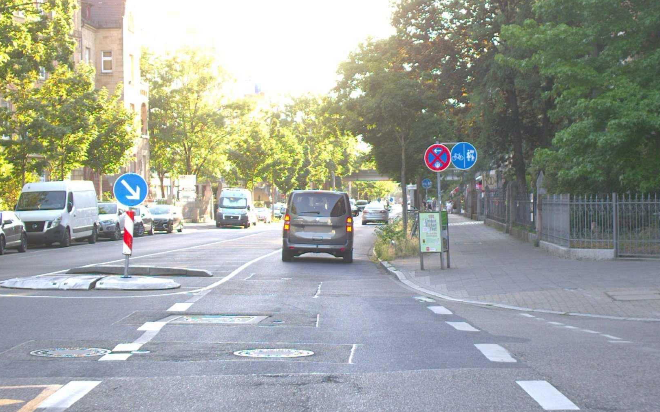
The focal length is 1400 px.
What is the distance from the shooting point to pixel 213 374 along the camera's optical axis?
12.3 metres

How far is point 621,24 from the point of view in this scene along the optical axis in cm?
3301

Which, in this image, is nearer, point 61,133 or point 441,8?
point 441,8

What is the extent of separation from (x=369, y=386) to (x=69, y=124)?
4628cm

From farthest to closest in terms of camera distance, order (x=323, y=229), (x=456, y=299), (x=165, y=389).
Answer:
(x=323, y=229)
(x=456, y=299)
(x=165, y=389)

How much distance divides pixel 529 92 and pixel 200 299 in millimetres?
30133

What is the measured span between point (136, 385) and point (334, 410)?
2086 millimetres

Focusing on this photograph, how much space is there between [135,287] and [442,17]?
24854mm

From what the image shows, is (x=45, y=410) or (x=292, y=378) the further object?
(x=292, y=378)

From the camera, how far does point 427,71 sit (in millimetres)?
48764

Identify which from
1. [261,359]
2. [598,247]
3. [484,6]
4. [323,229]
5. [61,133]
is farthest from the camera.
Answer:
[61,133]

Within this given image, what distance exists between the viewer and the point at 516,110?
48104mm

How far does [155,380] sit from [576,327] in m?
6.74

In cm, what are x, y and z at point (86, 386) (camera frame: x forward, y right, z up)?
(1138, -198, -147)

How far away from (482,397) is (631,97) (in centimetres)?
2301

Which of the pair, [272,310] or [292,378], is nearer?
[292,378]

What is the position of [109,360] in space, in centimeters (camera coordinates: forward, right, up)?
(1329, -210, -146)

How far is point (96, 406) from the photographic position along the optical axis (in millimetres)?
10239

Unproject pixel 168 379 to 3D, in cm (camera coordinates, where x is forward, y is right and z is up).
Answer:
(1205, -139, -149)

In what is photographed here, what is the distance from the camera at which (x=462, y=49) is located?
4990 cm

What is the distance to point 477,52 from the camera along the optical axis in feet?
159

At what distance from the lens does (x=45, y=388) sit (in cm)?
1123

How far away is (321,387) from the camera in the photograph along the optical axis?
11.4m
